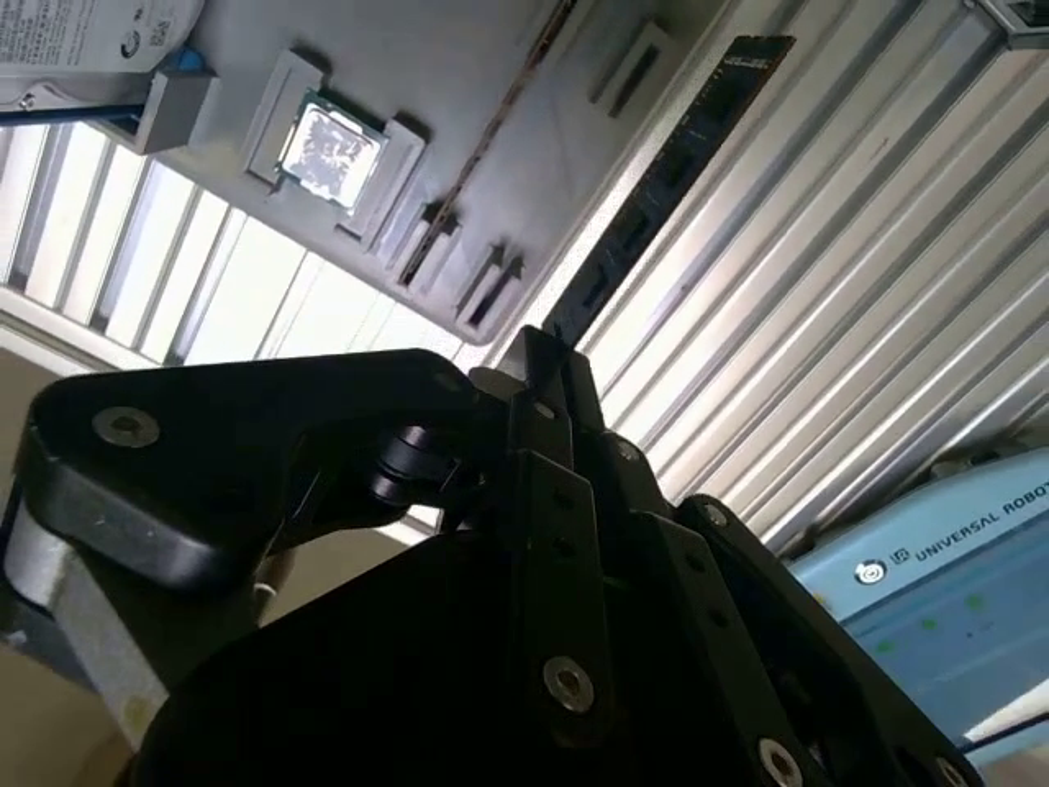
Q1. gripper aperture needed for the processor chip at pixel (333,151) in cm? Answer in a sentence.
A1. The processor chip at pixel (333,151) has a width of 3.5 cm.

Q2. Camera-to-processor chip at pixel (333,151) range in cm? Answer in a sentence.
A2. The processor chip at pixel (333,151) appears at a camera distance of 26.8 cm.

